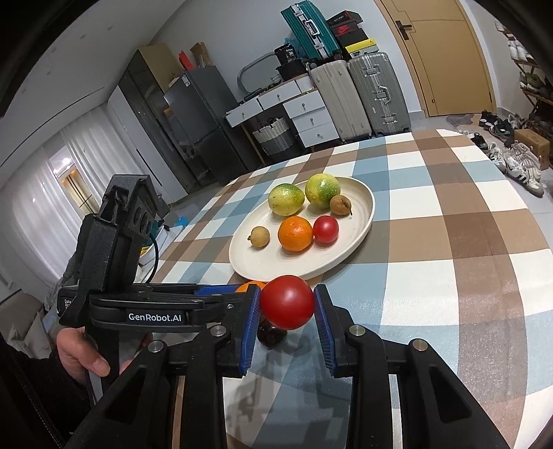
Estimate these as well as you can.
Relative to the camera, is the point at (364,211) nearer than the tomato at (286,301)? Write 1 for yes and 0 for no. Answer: 0
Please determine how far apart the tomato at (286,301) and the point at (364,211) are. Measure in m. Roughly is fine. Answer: 0.18 m.
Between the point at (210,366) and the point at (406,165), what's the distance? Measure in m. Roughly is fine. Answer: 0.37 m.
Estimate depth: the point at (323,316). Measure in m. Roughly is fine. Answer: 0.09 m.
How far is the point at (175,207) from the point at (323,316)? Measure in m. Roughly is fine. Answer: 3.98 m.
